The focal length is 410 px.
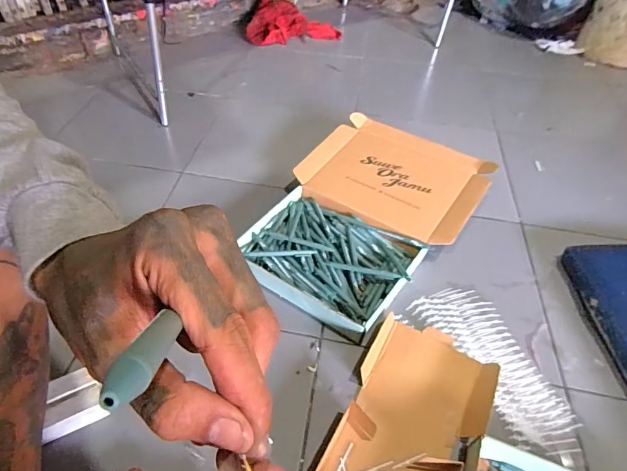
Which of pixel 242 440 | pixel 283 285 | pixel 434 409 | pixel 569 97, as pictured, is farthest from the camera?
pixel 569 97

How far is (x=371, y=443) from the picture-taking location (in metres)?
0.600

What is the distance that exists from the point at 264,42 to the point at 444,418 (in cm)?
134.4

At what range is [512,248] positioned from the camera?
0.919 m

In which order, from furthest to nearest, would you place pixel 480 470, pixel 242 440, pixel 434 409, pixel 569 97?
pixel 569 97, pixel 434 409, pixel 480 470, pixel 242 440

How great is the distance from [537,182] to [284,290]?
27.88 inches

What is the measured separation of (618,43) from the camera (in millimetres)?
1518

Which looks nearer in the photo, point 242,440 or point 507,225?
point 242,440

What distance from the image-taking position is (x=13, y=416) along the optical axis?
12.46 inches

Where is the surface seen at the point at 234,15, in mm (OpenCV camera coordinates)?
(-307, -823, 1607)

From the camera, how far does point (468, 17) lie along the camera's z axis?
1.798 meters

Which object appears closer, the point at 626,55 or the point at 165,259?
the point at 165,259

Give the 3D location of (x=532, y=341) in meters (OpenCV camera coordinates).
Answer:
(0.377, 0.189, 0.762)

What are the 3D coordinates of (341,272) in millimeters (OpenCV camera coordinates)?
(49, 73, 795)

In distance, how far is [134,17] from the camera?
1.367 metres

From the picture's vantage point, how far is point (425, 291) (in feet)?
2.702

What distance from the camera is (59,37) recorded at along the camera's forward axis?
126.0 cm

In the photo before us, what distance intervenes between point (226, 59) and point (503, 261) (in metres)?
1.116

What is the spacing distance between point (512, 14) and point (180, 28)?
121.1cm

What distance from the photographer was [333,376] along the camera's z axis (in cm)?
67.3

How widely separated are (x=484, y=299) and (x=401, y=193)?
27.5 cm

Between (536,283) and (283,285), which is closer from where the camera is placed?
(283,285)

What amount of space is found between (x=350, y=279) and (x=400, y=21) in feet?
4.356
